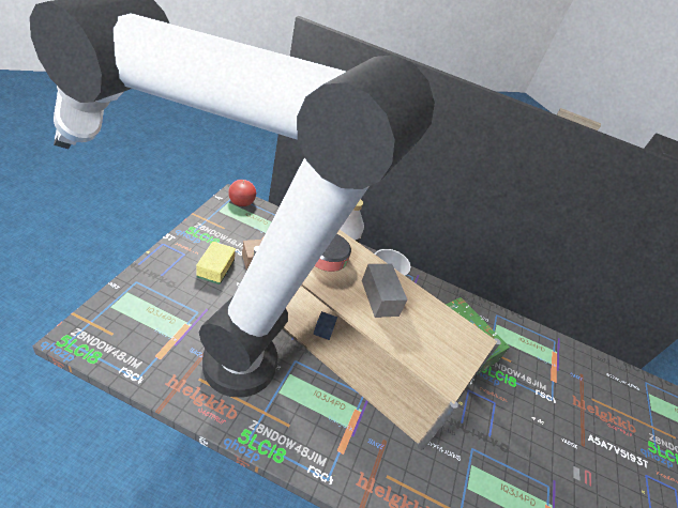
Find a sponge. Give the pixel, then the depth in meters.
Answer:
(215, 262), 1.004 meters

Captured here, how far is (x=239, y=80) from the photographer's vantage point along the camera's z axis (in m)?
0.465

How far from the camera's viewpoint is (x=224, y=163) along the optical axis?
2.614 metres

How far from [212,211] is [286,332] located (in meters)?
0.413

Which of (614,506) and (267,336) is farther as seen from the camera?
(614,506)

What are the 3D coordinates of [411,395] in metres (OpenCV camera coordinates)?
(0.145, 0.282, 0.911)

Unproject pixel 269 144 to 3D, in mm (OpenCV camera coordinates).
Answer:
(-434, -681, 2857)

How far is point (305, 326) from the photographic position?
975 mm

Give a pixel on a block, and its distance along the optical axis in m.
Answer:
(383,290), 0.820 m

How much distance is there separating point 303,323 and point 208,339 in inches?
10.09

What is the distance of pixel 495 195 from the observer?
1.331 m

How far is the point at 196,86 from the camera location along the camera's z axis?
0.483 metres

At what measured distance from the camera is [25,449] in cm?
136.4

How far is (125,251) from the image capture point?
1.988 m

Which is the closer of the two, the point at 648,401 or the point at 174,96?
the point at 174,96

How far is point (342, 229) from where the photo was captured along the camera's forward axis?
1012 mm

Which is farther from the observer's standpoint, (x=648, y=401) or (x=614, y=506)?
(x=648, y=401)

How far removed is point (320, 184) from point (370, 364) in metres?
0.545

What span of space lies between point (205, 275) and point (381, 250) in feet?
1.337
